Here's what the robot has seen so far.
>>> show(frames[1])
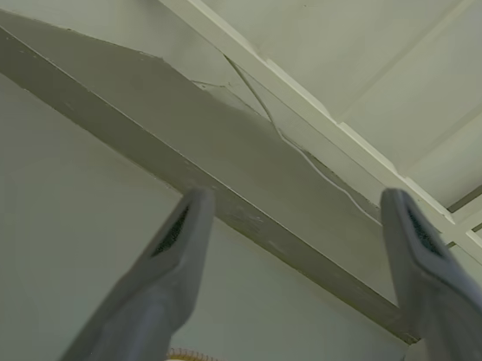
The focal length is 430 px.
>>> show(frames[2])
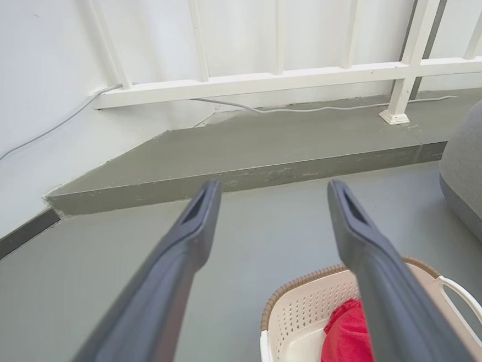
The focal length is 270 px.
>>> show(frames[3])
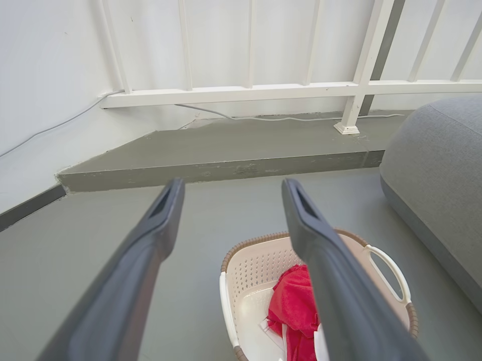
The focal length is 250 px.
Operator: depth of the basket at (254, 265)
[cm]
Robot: 50.5 cm
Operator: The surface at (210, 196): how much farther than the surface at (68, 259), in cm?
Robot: 19.5 cm
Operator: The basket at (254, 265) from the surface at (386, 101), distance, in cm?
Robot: 102.0 cm
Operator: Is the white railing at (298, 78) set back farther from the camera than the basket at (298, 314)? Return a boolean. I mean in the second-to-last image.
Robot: true
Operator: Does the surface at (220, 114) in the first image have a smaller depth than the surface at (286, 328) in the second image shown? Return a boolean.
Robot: false
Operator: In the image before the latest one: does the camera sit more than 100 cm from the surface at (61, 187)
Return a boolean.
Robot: false
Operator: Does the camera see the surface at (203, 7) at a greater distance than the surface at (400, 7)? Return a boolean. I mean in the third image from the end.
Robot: false
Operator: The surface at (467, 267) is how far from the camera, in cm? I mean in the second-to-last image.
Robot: 52.3 cm
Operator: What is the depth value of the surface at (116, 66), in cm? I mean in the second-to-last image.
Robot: 64.7 cm
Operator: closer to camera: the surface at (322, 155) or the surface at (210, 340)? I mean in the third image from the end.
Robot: the surface at (210, 340)
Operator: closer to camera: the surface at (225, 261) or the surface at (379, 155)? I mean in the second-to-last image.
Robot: the surface at (225, 261)
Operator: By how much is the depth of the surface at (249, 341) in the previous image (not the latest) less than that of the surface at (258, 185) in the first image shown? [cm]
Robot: 38.6 cm
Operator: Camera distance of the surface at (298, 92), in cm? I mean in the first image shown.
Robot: 80.8 cm
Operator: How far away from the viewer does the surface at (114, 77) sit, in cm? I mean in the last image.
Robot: 71.2 cm
